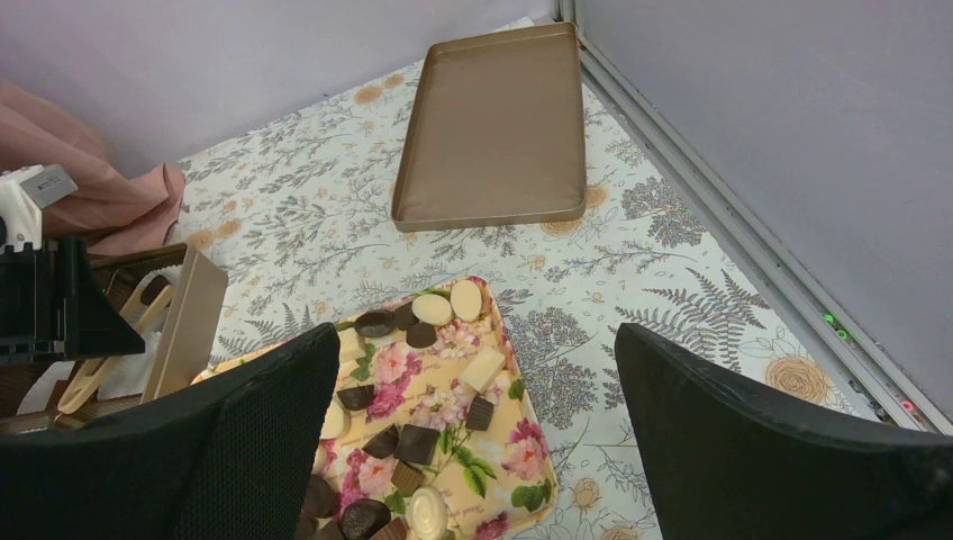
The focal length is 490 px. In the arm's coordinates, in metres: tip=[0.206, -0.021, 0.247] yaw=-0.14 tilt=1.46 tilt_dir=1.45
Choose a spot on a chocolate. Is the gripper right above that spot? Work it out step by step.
Chocolate: pixel (375, 518)
Where the gripper would land: (549, 480)
Offset right in the picture ~ -0.126 m
Offset up in the picture ~ -0.021 m
Picture right, in the arm's axes = (cos(yaw), sin(yaw)) = (cos(-0.14), sin(-0.14)) = (0.990, -0.140)
Picture up, in the arm's axes = (-sin(yaw), cos(yaw)) = (0.140, 0.990)
Move = offset right * picture right + offset up * picture up = -0.126 * (0.990, -0.140) + (-0.021) * (0.140, 0.990) = (-0.128, -0.003) m
Target = tip + move = (0.206, -0.021) + (-0.128, -0.003) = (0.078, -0.024) m
Distance to move = sqrt((-0.128)**2 + (-0.003)**2) = 0.128 m
Lined up (within 0.02 m)? 0.128 >= 0.02, so no
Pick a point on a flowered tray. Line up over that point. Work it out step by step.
Flowered tray: pixel (491, 471)
Where the gripper would land: (549, 480)
Offset right in the picture ~ -0.043 m
Offset up in the picture ~ 0.010 m
Picture right, in the arm's axes = (cos(yaw), sin(yaw)) = (cos(-0.14), sin(-0.14)) = (0.990, -0.140)
Picture up, in the arm's axes = (-sin(yaw), cos(yaw)) = (0.140, 0.990)
Move = offset right * picture right + offset up * picture up = -0.043 * (0.990, -0.140) + 0.010 * (0.140, 0.990) = (-0.041, 0.016) m
Target = tip + move = (0.206, -0.021) + (-0.041, 0.016) = (0.165, -0.005) m
Distance to move = sqrt((-0.041)**2 + 0.016**2) = 0.044 m
Lined up already (within 0.02 m)? 0.044 >= 0.02, so no
